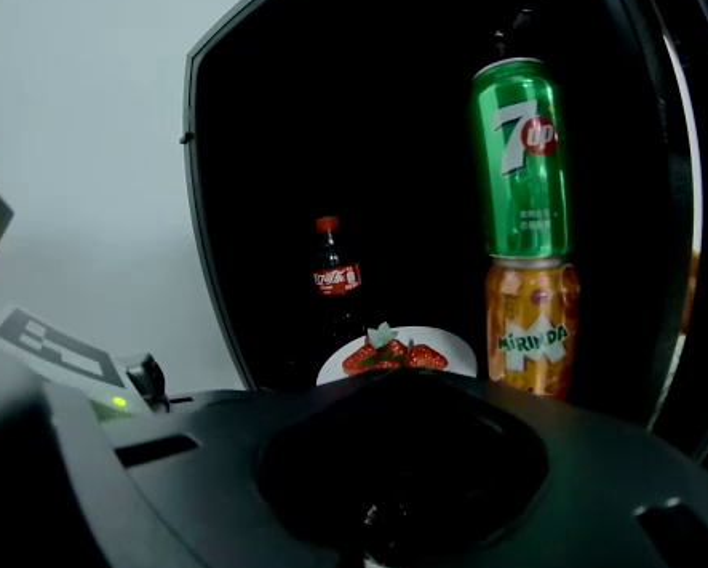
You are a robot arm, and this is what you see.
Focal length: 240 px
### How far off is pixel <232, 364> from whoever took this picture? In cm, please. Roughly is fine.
Maybe 24 centimetres.

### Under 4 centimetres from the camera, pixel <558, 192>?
No.

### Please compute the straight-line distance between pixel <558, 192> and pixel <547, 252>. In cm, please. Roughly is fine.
About 3 centimetres.

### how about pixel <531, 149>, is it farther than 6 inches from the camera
No.

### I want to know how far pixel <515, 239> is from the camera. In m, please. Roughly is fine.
Depth: 0.10 metres.

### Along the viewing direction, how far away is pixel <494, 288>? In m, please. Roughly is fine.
Depth: 0.12 metres.

